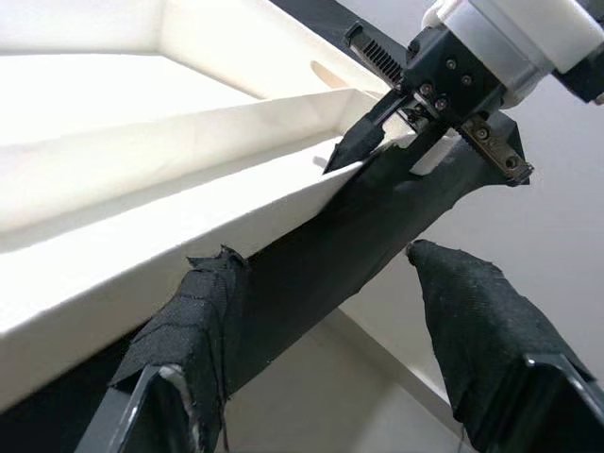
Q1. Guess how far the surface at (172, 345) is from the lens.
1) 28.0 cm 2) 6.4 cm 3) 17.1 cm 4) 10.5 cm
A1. 2

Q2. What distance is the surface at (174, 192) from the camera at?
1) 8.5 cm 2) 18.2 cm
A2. 2

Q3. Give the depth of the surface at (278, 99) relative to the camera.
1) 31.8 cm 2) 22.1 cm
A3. 2

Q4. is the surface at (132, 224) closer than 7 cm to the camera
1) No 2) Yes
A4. 1

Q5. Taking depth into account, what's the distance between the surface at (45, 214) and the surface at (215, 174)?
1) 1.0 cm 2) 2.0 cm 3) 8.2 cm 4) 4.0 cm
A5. 3

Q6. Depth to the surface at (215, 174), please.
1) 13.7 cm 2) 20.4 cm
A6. 2

